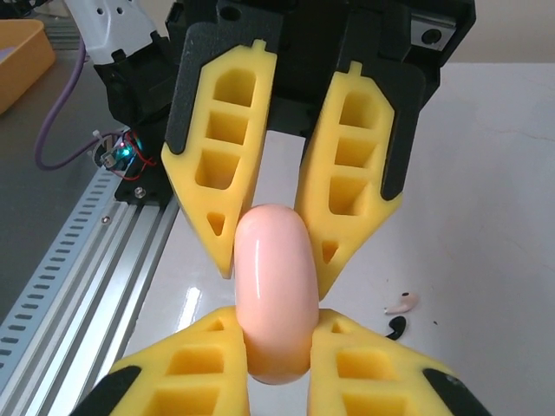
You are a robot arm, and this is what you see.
If a hook dragged the pale pink earbud @ x=402, y=303 horizontally until it reached the nearer side edge of the picture, would it move left or right?
right
Nudging the pale pink earbud @ x=402, y=303 sideways with fingers on its right side in the camera's view: away from the gripper or toward the gripper?
toward the gripper
